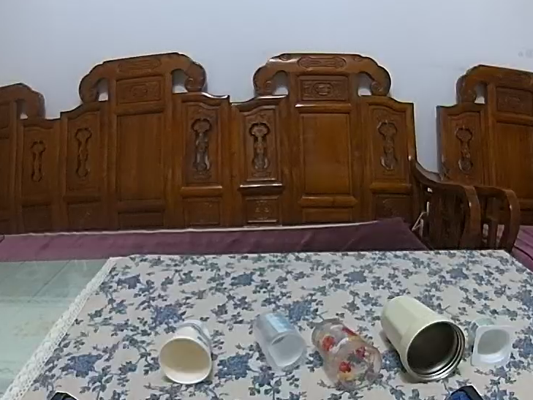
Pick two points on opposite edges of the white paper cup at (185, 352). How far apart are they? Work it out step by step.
Actual size ≈ 7.0 cm
Endpoints: (159, 352), (211, 352)
Size in pixels = 211 − 159 = 52 px
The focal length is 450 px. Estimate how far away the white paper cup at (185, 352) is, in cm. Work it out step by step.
Depth = focal length × actual size ÷ size in pixels = 450 × 7.0 ÷ 52 = 60.6 cm
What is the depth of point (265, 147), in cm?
165.4
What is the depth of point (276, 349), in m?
0.61
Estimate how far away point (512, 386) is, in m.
0.55
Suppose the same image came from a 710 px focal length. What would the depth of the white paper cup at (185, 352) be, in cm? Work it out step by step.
Depth = focal length × actual size ÷ size in pixels = 710 × 7.0 ÷ 52 = 95.6 cm
